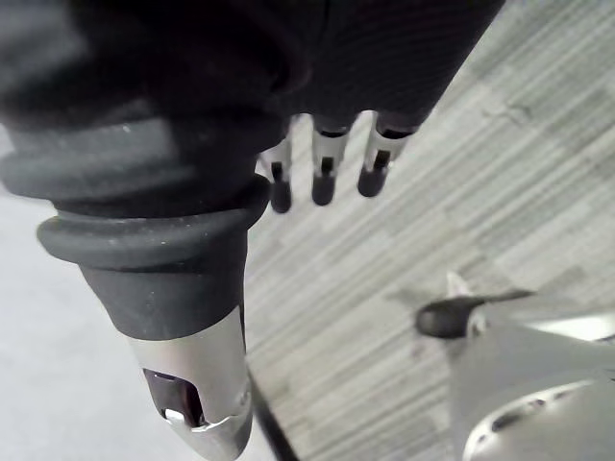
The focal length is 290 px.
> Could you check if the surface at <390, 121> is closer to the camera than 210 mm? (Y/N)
Y.
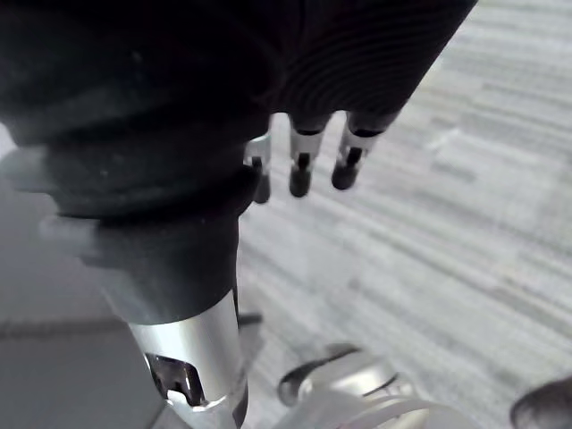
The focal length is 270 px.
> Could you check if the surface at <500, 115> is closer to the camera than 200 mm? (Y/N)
N.
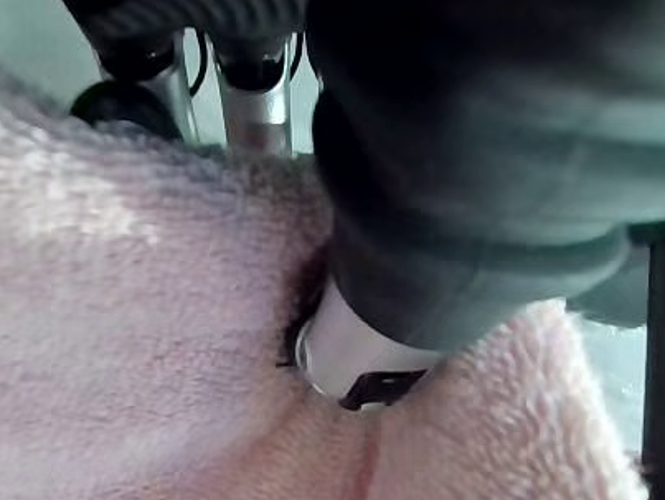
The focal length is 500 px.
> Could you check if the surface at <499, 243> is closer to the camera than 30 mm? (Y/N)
N.
